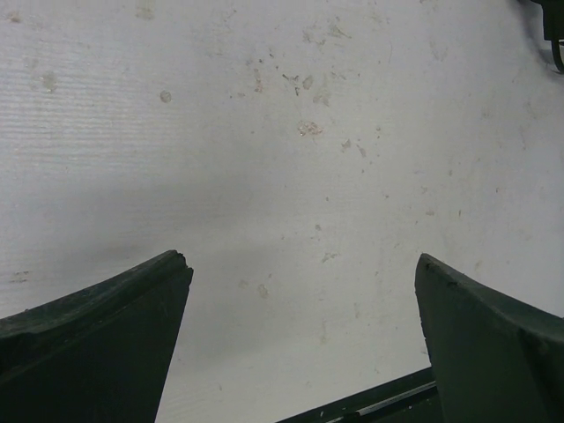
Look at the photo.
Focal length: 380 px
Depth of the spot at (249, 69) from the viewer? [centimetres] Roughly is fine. 26 cm
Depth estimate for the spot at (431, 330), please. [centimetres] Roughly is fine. 12 cm
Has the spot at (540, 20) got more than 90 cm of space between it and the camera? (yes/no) No
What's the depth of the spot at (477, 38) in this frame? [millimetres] 349 mm
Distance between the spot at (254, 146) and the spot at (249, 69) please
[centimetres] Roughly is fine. 5 cm
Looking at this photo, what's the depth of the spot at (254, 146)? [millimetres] 263 mm
